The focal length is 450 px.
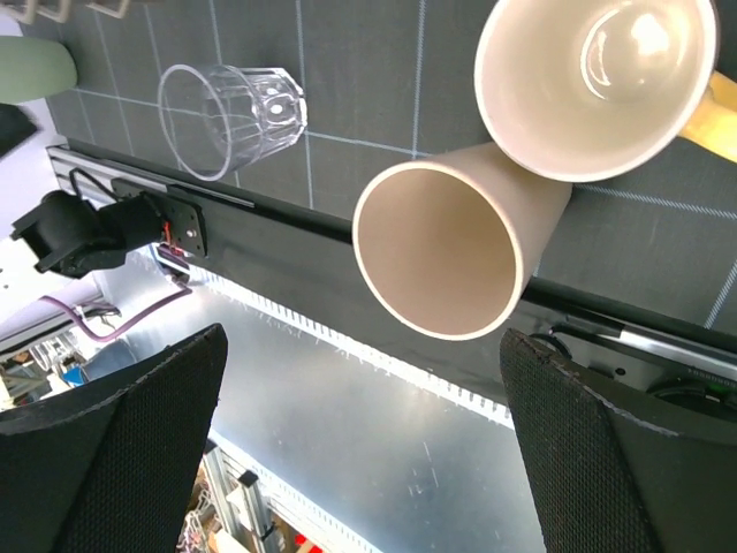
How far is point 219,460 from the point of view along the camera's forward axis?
0.843 m

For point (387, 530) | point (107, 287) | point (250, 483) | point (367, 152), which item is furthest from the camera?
point (107, 287)

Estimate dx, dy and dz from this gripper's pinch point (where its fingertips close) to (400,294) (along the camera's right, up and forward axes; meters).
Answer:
(0.019, 0.008, 0.089)

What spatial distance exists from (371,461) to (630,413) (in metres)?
0.511

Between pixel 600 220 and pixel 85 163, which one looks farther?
pixel 85 163

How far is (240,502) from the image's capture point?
834mm

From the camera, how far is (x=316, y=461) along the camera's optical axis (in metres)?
0.630

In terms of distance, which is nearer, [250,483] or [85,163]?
[85,163]

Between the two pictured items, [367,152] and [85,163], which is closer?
[367,152]

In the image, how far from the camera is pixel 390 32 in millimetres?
307

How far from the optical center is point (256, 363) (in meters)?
0.612

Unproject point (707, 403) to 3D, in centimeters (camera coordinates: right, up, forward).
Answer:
(19.3, -7.3, 25.5)

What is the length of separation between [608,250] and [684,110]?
0.145m

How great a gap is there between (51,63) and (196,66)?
0.255 m

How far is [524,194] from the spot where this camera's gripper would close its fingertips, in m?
0.100

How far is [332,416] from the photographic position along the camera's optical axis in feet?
1.816

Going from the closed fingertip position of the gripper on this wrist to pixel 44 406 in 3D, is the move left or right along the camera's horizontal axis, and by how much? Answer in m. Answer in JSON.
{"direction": "left", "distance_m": 0.055}

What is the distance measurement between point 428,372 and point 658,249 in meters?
0.221

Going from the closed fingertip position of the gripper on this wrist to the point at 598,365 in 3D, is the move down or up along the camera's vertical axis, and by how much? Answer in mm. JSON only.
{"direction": "down", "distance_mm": 44}

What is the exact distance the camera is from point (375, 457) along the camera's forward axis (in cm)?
53.4

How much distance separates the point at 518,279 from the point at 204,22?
38.7 cm

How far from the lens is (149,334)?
0.806 meters

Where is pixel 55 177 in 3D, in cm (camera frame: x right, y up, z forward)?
(-54.0, 16.9, 76.7)

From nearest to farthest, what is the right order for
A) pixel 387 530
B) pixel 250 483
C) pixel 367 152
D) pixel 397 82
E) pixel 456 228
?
pixel 456 228 < pixel 397 82 < pixel 367 152 < pixel 387 530 < pixel 250 483

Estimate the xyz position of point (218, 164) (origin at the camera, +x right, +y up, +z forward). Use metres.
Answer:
(-0.164, 0.121, 0.484)

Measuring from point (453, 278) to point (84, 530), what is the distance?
0.667 feet

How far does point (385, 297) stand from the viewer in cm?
23.6
